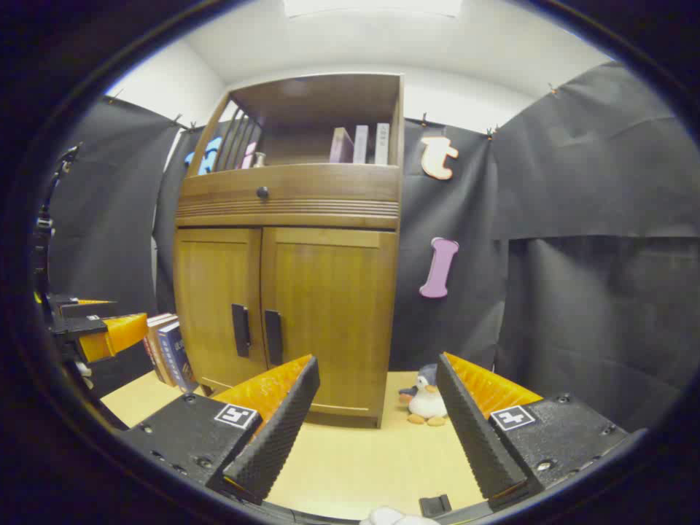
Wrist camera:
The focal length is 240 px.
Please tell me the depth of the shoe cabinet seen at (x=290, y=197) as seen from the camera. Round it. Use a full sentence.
In this image, the depth of the shoe cabinet seen at (x=290, y=197) is roughly 17 inches.

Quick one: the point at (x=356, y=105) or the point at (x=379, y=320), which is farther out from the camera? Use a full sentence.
Comparing the point at (x=356, y=105) and the point at (x=379, y=320), the more distant object is the point at (x=356, y=105).

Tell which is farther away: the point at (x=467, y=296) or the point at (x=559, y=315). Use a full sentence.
Given the point at (x=467, y=296) and the point at (x=559, y=315), the farther one from the lens is the point at (x=467, y=296).

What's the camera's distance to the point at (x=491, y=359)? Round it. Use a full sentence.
Measured from the camera, the point at (x=491, y=359) is 36 inches away.

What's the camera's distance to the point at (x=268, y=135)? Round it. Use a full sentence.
Along the camera's viewing axis, the point at (x=268, y=135) is 31 inches out.

